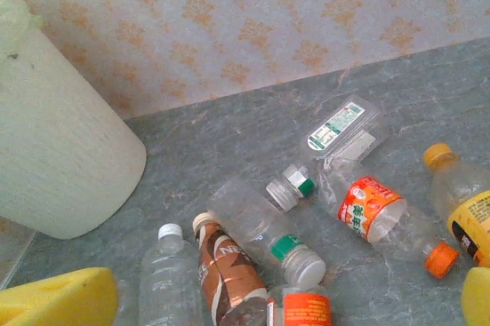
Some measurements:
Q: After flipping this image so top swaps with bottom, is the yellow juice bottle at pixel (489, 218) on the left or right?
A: right
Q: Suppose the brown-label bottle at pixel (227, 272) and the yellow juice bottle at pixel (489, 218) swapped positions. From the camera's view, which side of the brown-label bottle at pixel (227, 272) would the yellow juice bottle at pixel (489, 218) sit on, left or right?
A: left
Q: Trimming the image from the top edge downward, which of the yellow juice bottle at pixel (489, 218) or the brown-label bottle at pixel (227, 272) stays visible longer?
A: the brown-label bottle
